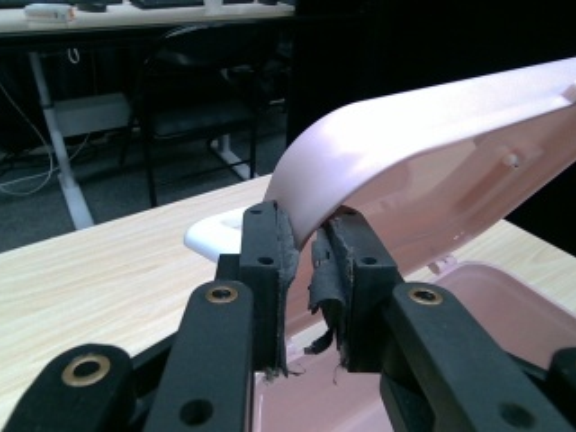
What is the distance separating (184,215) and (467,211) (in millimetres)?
378

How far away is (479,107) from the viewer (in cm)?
11.2

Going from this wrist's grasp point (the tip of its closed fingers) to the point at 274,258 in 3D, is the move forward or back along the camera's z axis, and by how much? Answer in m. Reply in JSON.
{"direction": "back", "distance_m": 0.033}

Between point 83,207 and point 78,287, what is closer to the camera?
point 78,287

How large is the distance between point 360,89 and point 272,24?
1.162 feet

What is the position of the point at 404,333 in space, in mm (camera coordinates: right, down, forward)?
(20, 20, 68)

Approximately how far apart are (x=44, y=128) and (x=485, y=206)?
6.378 feet

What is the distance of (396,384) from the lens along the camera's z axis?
0.250 feet

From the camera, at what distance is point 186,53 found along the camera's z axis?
3.663 ft

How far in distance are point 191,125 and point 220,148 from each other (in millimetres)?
718

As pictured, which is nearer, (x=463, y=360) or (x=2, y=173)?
(x=463, y=360)

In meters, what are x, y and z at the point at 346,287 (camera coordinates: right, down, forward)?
(0.012, 0.015, 0.083)

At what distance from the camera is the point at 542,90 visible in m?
0.133

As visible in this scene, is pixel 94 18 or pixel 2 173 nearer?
pixel 94 18

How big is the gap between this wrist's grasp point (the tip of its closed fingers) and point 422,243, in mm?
165

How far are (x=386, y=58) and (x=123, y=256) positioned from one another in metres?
1.069

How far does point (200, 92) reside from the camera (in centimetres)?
141.8

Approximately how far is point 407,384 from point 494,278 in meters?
0.252

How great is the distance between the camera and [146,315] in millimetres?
385

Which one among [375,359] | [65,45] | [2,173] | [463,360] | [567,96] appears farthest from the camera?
[2,173]

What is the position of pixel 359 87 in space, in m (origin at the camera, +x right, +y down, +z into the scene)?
(0.236, -0.432, 1.320)

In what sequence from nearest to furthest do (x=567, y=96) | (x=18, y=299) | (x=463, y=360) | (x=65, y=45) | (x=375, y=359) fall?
(x=463, y=360)
(x=375, y=359)
(x=567, y=96)
(x=18, y=299)
(x=65, y=45)

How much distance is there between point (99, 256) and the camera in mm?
448

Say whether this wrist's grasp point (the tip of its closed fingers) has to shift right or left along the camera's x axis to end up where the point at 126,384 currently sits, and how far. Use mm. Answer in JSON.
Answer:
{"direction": "left", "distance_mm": 28}

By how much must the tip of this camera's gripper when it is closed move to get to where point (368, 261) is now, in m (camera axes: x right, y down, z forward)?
(0.013, 0.003, -0.031)

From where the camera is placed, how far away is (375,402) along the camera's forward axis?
32.3cm

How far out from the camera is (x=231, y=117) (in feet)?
4.476
